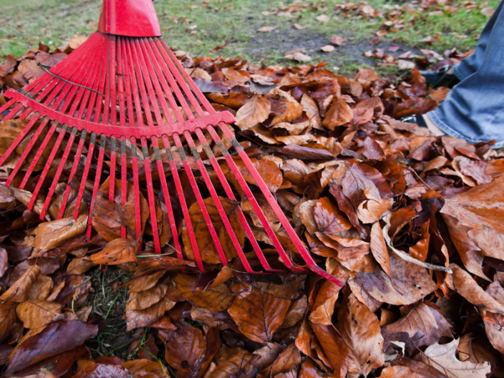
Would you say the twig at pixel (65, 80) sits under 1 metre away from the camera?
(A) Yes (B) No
A

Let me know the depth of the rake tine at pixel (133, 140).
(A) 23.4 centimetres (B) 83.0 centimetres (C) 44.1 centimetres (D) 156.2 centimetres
C

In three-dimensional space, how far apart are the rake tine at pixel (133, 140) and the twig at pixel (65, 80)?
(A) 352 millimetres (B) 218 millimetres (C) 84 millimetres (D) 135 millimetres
D

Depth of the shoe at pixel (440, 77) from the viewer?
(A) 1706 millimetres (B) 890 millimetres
B

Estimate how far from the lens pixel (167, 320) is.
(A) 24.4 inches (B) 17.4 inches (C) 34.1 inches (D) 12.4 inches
B

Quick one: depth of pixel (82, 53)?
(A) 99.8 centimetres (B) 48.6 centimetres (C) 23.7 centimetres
B

